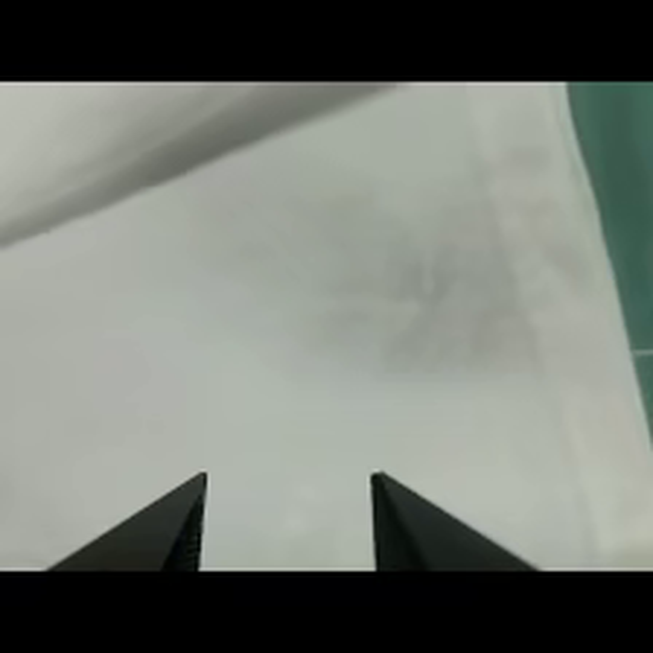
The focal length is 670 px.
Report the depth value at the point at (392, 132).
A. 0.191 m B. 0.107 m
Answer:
A
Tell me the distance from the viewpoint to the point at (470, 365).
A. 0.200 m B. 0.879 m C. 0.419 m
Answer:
A
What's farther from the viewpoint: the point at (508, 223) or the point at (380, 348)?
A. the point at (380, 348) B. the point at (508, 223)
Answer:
A
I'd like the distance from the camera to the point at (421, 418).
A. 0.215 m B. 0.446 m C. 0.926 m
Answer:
A
